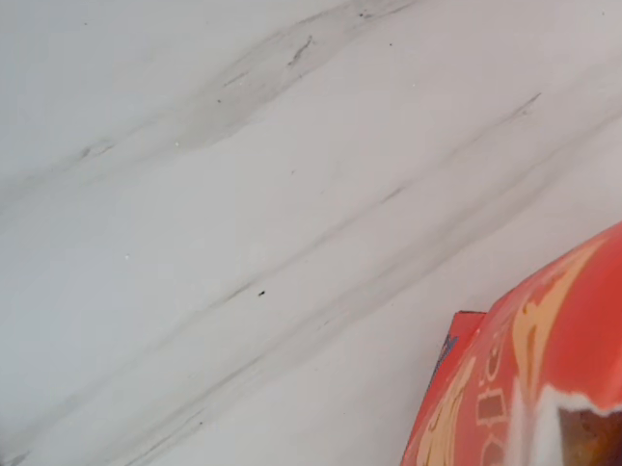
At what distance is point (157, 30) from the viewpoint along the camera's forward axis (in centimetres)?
38.8

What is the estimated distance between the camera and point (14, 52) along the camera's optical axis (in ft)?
1.300

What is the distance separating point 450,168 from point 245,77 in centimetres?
12.0

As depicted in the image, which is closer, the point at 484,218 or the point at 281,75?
the point at 484,218

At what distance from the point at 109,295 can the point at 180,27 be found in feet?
0.454

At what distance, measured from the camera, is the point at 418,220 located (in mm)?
338

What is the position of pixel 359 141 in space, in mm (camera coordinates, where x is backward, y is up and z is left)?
(-353, 46, -27)

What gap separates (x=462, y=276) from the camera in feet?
1.074

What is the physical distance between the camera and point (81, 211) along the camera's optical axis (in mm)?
368

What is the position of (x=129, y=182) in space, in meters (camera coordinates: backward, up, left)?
(-0.368, 0.025, 0.085)

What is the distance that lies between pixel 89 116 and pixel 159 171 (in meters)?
0.047

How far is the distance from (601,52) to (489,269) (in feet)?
0.454

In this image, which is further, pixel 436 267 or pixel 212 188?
pixel 212 188

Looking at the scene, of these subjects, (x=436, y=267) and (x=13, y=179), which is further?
(x=13, y=179)

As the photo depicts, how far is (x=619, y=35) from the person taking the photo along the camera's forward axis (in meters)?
0.343

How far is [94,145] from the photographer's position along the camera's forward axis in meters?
0.376

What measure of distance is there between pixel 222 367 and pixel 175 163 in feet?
0.333

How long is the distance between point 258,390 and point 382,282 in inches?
2.92

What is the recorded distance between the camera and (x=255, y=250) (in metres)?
0.349

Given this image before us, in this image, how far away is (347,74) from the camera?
14.32 inches

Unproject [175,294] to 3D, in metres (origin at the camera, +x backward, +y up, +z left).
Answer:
(-0.350, -0.027, 0.060)
